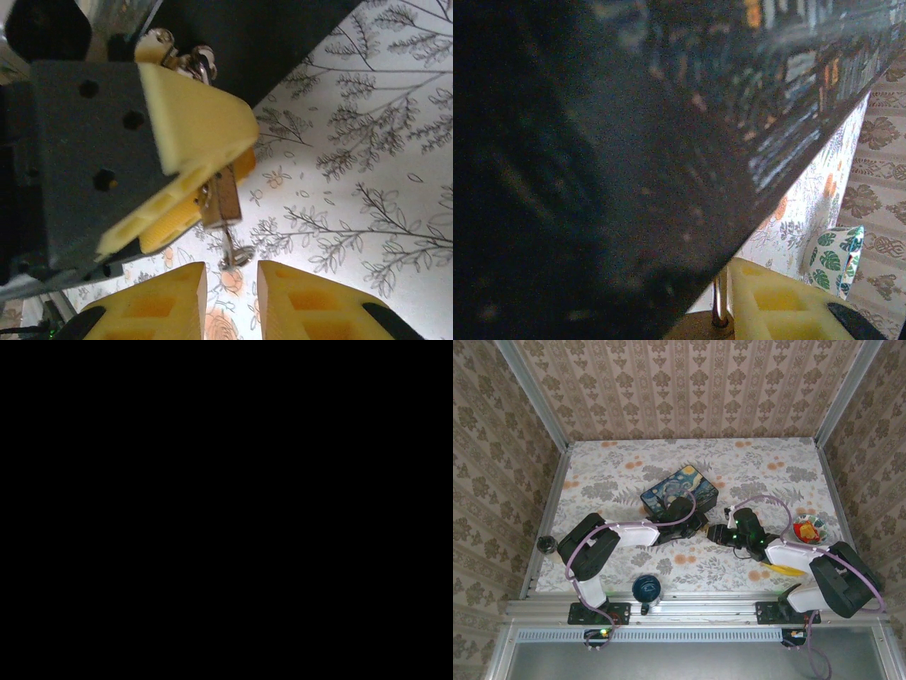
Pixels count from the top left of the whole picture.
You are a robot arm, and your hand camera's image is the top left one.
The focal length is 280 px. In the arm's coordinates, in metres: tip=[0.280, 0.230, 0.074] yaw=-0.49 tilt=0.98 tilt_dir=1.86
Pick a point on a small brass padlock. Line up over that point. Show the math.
Small brass padlock: at (221, 202)
Spot straight below the gripper: (321, 258)
Offset right in the image ≈ 0.003 m
Offset up in the image ≈ 0.024 m
Image right, in the arm's axes = (cos(yaw), sin(yaw)) = (cos(-0.49), sin(-0.49)) = (0.882, -0.471)
Image up, in the arm's axes = (-sin(yaw), cos(yaw)) = (0.471, 0.882)
Move = offset right · image right + offset up · image up = 0.003 · (0.882, -0.471) + 0.024 · (0.471, 0.882) = (0.014, 0.020) m
Goal = tip + move = (0.280, 0.230) + (0.014, 0.020) = (0.294, 0.250) m
Length of the move = √(0.014² + 0.020²) = 0.024 m
Lined up before moving (within 0.02 m)? 0.024 ≥ 0.02, so no
